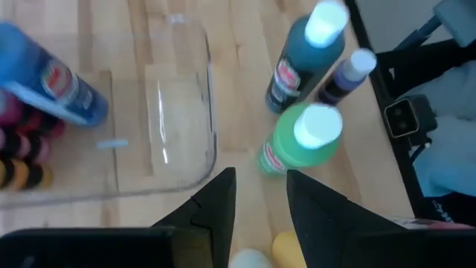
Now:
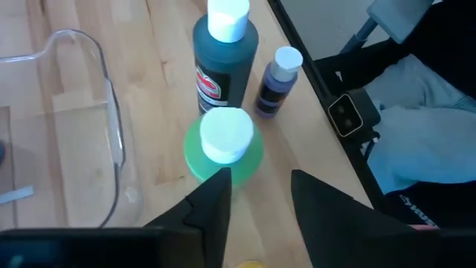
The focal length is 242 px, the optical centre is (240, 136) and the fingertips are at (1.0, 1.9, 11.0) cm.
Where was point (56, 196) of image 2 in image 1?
[144, 150]
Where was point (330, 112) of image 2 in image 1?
[386, 112]
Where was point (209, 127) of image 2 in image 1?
[309, 120]
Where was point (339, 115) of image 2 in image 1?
[395, 117]
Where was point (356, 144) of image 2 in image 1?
[405, 146]
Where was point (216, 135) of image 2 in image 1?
[313, 127]
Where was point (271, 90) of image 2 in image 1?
[338, 86]
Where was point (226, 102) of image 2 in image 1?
[299, 92]
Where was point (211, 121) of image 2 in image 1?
[311, 116]
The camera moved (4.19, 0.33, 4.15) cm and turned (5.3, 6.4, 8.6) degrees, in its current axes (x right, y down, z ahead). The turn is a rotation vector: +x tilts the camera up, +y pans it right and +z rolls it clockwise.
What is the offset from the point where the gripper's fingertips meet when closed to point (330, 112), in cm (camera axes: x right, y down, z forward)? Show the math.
Match in image 1: (386, 112)
Lens distortion: small, but there's too little parallax to triangulate reliably
Estimated depth ≈ 30.5 cm
Right of the camera ≈ 11.5 cm
Down from the camera ≈ -3.1 cm
Offset = (right, down, depth) − fingertips = (11.5, -3.1, 30.5) − (1.0, 1.9, 11.0) = (10.5, -5.0, 19.5) cm
Between the fingers? no
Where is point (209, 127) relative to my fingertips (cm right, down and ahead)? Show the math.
Match in image 1: (309, 120)
Lens distortion: small
With the camera's turn undone = (309, 120) rotated by (-5.3, -6.4, -8.6) degrees = (279, 135)
Parallax in x = 279 − 209 = 70 px
Pixels from centre = 279 − 240 = 39 px
Depth = (focal length × move right − pixels from centre × move ahead) ÷ parallax = (242 × 4.19 − 39 × 4.15) ÷ 70 = (1013.98 − 161.85) ÷ 70 = 852.13 ÷ 70 = 12.2 cm
Right of the camera = (x − centre x) × depth ÷ focal length = (209 − 240) × 12.2 ÷ 242 = -1.6 cm
Down from the camera = (y − centre y) × depth ÷ focal length = (127 − 136) × 12.2 ÷ 242 = -0.5 cm
Offset = (right, down, depth) − fingertips = (-1.6, -0.5, 12.2) − (1.0, 1.9, 11.0) = (-2.6, -2.4, 1.2) cm
Between the fingers? no
